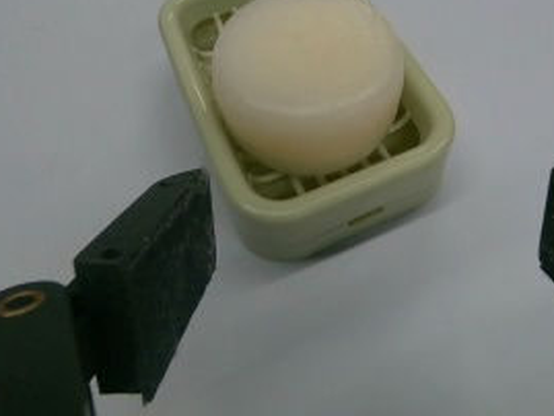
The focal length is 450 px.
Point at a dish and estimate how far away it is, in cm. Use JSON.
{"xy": [347, 217], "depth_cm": 15.3}
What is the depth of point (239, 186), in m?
0.14
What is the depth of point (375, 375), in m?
0.15
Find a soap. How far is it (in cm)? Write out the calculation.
Location: (305, 77)
Opposite edges: (213, 82), (402, 82)
Size in the image = 402 − 213 = 189 px
Actual size ≈ 6.3 cm
Depth = focal length × actual size ÷ size in the image = 450 × 6.3 ÷ 189 = 15.0 cm
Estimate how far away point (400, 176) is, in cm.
14.9
